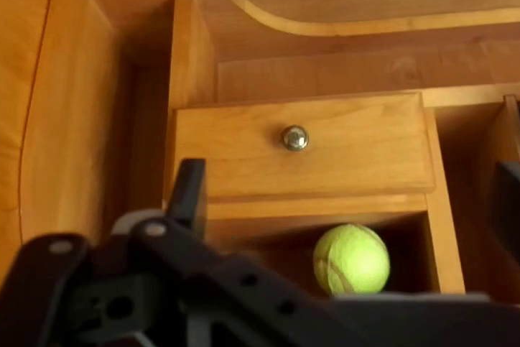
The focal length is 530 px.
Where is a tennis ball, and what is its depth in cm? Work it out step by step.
Position in the image: (349, 253)
Edge pixels: (314, 261), (388, 257)
Size in pixels = √((388 − 314)² + (261 − 257)²) = 74 px
True size ≈ 5.8 cm
Distance from the camera = focal length × true size ÷ size in pixels = 530 × 5.8 ÷ 74 = 41.5 cm
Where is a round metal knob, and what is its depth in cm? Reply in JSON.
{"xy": [295, 139], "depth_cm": 40.4}
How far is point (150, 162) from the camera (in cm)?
60.4
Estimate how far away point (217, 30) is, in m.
0.572
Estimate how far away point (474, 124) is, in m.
0.463
